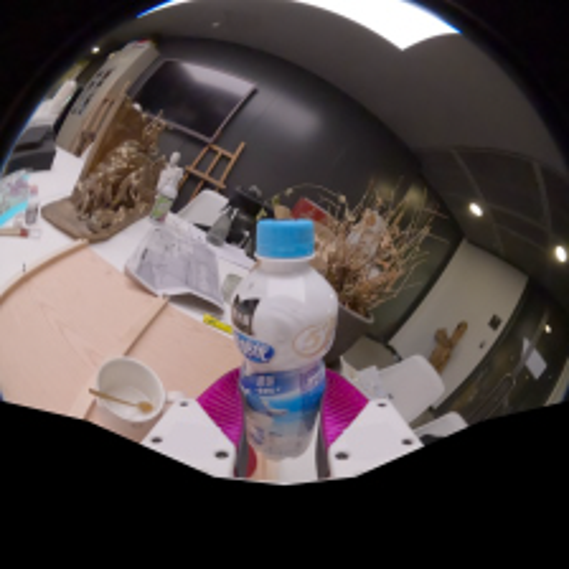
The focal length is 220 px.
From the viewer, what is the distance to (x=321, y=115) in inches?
78.77

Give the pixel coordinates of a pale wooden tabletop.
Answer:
[90, 318]

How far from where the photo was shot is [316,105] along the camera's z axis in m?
1.933

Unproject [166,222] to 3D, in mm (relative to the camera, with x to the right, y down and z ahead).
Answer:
(-478, -244, 773)

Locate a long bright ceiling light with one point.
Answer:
(394, 21)

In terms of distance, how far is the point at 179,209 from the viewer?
224.8 cm

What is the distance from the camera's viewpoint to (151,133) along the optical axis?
0.511 meters

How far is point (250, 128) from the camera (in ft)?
6.494

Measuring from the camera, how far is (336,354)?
515 millimetres

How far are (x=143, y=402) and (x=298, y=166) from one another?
2.527 m

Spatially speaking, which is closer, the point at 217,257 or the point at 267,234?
the point at 267,234

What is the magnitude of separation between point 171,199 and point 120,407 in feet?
2.378

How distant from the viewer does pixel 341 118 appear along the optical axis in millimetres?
2032

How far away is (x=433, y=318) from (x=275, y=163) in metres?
3.530

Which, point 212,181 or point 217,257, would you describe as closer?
point 217,257

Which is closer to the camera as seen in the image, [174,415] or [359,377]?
[174,415]

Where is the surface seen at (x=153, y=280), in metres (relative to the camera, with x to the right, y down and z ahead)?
(-0.312, -0.006, 0.458)

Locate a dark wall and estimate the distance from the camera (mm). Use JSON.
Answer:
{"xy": [306, 115], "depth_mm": 1985}

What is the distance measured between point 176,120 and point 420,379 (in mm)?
3187

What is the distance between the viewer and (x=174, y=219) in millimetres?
851
